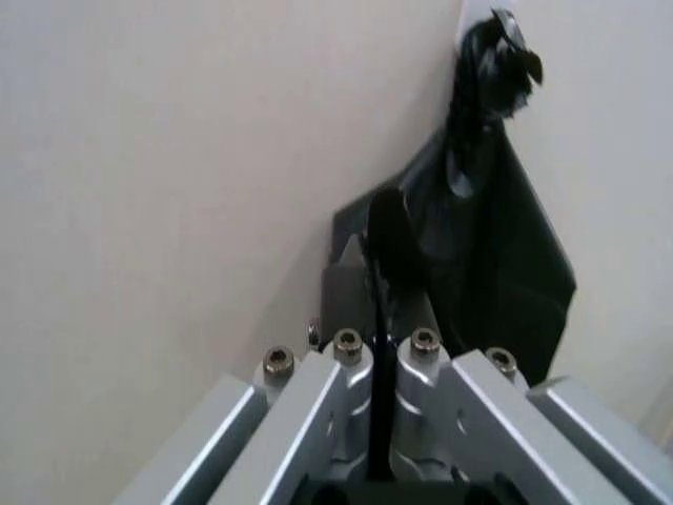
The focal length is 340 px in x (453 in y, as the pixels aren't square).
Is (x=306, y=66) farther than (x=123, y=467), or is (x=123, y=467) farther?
(x=123, y=467)

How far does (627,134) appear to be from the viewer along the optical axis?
1.353 feet

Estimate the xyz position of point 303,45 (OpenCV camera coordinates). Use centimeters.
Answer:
(-2.8, -12.9, 28.0)

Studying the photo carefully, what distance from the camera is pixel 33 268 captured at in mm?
272

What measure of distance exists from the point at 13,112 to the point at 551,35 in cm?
46.9

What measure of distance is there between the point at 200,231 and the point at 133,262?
0.06m

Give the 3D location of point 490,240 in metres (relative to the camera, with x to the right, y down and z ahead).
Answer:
(0.164, -0.011, 0.364)

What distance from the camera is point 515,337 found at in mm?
385

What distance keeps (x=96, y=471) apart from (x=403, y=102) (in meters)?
0.41

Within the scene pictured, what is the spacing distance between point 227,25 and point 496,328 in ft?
1.16

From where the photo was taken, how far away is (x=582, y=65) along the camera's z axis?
14.37 inches

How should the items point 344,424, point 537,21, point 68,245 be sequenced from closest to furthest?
point 344,424 < point 68,245 < point 537,21

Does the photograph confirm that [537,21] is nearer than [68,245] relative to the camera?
No

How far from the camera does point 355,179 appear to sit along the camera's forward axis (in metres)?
0.33

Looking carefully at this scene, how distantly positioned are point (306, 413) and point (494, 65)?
11.75 inches

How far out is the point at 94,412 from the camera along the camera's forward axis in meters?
0.32

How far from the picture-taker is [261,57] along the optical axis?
0.898 ft

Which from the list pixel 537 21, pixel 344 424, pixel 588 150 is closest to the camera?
pixel 344 424

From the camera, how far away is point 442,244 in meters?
0.35

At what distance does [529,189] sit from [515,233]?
35 mm

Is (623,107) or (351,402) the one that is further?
(623,107)

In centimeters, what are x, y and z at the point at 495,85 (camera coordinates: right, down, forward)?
(13.6, -10.8, 29.0)

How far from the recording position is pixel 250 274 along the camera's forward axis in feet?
1.08
